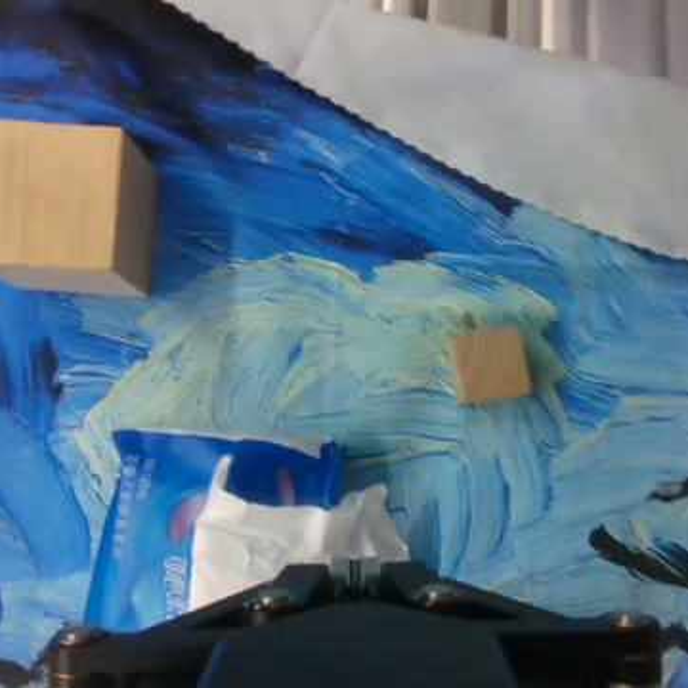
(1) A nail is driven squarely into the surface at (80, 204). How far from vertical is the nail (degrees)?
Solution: 1
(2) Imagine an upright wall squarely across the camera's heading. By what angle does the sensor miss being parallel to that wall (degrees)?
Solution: 83
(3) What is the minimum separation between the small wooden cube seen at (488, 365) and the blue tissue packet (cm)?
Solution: 5.5
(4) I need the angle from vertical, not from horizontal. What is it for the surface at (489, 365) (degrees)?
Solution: 88
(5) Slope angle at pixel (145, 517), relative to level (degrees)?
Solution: 11
